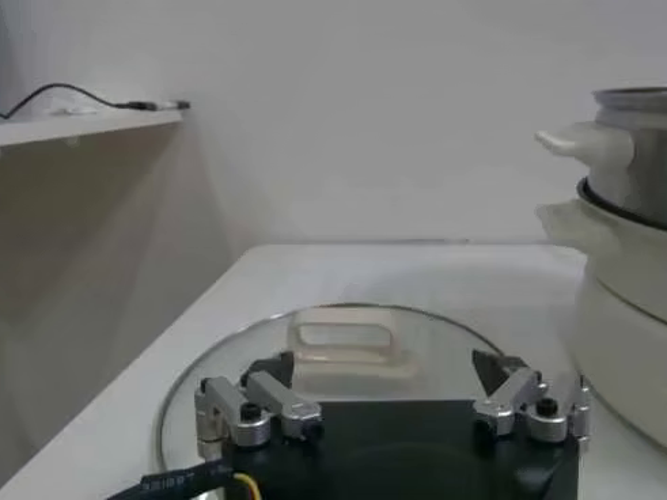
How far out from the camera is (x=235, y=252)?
73.9cm

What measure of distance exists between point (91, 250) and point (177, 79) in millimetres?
334

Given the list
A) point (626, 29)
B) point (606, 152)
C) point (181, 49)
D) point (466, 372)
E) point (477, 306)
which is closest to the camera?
point (606, 152)

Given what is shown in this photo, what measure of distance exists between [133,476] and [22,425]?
2.895 ft

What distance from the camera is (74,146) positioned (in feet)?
2.371

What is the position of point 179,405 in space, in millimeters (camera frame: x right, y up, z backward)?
(-118, -120, -351)

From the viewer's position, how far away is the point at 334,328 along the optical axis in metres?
0.347

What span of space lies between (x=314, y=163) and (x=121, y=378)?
0.392m

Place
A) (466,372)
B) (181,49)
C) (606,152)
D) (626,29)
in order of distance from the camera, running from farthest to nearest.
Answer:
(181,49) → (626,29) → (466,372) → (606,152)

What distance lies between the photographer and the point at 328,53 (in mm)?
610

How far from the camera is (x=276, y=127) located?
65.8cm

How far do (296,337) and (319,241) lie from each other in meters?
0.372

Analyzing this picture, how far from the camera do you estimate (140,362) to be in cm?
42.3

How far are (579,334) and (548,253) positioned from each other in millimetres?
285

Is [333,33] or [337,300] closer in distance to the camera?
[337,300]

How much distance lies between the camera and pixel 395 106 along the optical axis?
2.027 feet

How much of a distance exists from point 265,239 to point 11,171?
1.424 feet

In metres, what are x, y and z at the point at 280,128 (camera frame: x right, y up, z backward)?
(-0.076, 0.177, -0.657)

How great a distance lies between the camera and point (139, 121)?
585mm

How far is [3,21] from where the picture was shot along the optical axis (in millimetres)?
678

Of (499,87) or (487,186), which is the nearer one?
(499,87)

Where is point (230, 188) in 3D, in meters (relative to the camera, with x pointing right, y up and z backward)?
(-0.158, 0.095, -0.703)
